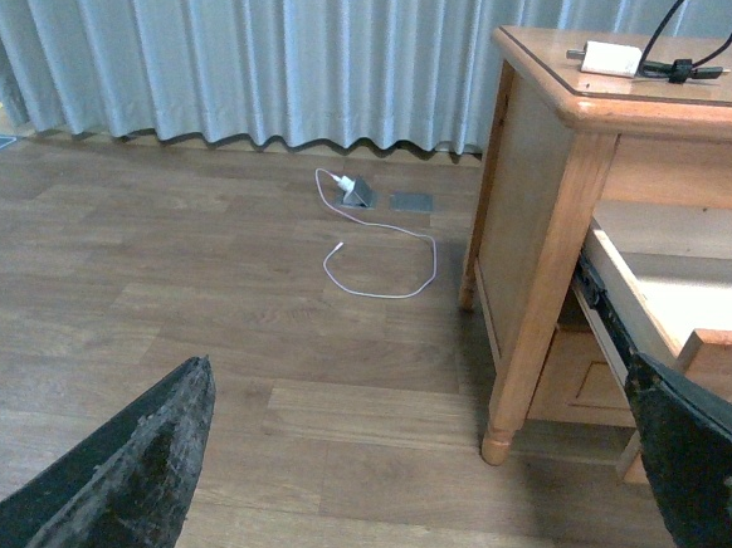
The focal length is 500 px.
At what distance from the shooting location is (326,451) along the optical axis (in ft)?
2.366

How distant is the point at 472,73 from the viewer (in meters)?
1.533

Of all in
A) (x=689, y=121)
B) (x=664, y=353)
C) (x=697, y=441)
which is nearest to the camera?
(x=697, y=441)

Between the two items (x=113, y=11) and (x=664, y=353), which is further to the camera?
(x=113, y=11)

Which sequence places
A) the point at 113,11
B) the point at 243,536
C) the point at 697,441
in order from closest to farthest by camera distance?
the point at 697,441 < the point at 243,536 < the point at 113,11

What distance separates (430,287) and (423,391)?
11.95 inches

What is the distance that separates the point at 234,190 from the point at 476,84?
0.808 meters

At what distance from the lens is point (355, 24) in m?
1.501

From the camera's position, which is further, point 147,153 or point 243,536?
point 147,153

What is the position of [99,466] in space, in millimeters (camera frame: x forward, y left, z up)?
(67, 36, -26)

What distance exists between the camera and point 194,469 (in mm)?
91

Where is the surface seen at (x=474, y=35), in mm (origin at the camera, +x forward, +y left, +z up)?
(1467, -318, 697)

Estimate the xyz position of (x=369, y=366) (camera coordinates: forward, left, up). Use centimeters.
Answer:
(87.3, -0.5, -16.1)

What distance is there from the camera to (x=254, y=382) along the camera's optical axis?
2.733 feet

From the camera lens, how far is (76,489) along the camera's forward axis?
0.208 ft

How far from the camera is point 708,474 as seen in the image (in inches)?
2.98

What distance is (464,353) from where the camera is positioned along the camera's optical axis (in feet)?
2.978

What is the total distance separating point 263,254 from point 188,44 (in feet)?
2.688

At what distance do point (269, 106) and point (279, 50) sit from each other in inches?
6.99

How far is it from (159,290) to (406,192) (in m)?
0.757

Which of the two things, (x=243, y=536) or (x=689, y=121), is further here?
(x=243, y=536)

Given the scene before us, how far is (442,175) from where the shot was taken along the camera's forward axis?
5.237 ft

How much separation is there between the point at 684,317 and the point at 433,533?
0.387 metres
